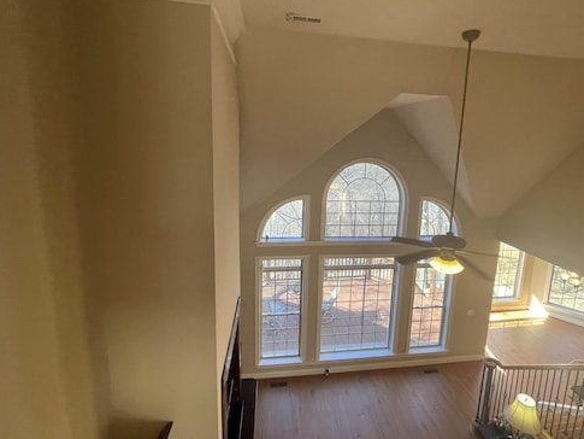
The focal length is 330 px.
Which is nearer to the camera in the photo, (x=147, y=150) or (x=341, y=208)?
(x=147, y=150)

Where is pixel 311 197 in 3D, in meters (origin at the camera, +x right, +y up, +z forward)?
(0.34, 0.38, 5.51)

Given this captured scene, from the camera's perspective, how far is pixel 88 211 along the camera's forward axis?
1.63 metres

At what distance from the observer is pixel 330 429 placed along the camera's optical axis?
16.0 ft

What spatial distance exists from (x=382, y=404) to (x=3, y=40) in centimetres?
594

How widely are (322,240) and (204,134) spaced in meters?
4.24

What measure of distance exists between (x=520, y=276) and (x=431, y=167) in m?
5.98

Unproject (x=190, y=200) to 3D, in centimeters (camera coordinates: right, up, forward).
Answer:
(-48, 10, 168)

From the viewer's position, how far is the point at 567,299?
8.58m

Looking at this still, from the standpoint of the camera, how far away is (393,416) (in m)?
5.09

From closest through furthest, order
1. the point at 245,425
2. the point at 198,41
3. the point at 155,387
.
1. the point at 198,41
2. the point at 155,387
3. the point at 245,425

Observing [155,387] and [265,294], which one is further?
[265,294]

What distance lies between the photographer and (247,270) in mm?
5593

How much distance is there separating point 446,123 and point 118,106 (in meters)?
3.64

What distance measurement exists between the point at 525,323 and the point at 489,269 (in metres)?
3.64

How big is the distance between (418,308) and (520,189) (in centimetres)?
278

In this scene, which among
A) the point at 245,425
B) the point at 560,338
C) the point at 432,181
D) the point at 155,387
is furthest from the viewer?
the point at 560,338

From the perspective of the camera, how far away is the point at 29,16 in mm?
1195

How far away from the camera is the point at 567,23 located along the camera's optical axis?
201 cm

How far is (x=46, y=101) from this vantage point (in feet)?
4.34

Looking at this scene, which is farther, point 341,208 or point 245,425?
point 341,208

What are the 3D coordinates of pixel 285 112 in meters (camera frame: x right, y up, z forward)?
(-0.05, 1.11, 3.39)

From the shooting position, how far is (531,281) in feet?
29.7
